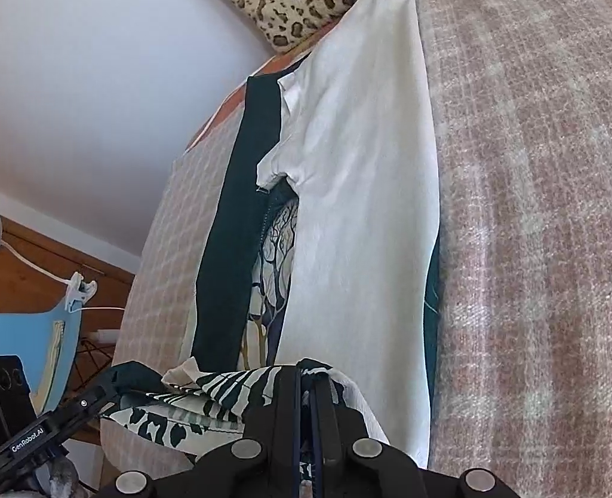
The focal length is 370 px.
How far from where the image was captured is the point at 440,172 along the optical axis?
197mm

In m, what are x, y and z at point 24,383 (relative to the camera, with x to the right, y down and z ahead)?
(-0.271, 0.123, 0.260)

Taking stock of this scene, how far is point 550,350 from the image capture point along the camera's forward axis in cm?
11.7

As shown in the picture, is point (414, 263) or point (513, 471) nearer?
point (513, 471)

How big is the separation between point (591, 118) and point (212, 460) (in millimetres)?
211

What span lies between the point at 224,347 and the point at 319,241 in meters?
0.120

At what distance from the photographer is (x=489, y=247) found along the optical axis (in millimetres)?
157

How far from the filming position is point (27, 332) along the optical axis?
93.1cm

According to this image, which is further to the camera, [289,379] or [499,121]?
[499,121]

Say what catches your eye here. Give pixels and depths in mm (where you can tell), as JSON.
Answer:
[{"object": "leaf-print fabric", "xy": [233, 388]}, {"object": "blue chair", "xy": [11, 343], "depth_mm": 880}]

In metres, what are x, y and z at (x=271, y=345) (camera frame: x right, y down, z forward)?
(-0.023, 0.065, 0.244)

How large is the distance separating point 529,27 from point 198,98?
73.3 cm

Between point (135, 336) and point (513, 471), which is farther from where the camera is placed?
point (135, 336)

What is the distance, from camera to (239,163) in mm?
414

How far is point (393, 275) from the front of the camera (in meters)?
0.190

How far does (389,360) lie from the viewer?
170mm

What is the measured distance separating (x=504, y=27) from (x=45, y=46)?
0.911 metres

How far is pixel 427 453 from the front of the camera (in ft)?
0.440
